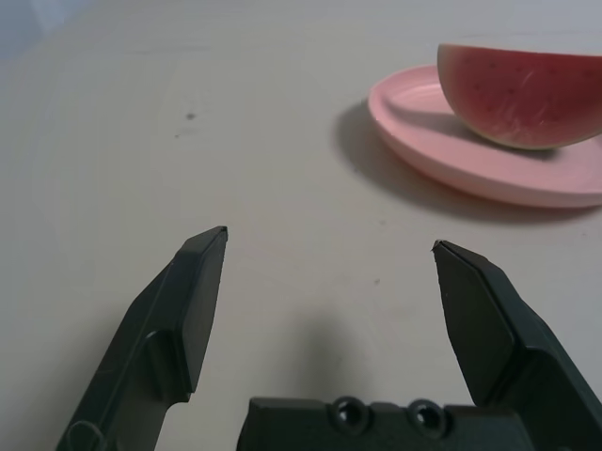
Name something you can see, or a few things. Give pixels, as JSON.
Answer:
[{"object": "pink plate", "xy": [489, 164]}]

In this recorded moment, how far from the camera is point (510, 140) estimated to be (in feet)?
0.818

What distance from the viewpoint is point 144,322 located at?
0.080m

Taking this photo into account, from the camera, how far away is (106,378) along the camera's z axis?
6.8 cm

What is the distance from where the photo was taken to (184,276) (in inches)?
3.68

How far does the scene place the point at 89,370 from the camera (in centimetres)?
15.5

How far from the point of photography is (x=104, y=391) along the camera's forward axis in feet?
0.216
